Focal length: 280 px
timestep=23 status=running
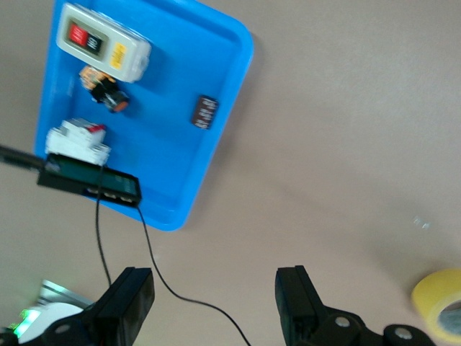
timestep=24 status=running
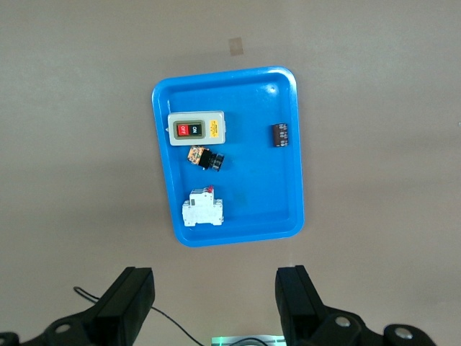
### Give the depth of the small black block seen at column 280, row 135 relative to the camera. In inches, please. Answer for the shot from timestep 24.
20.6 inches

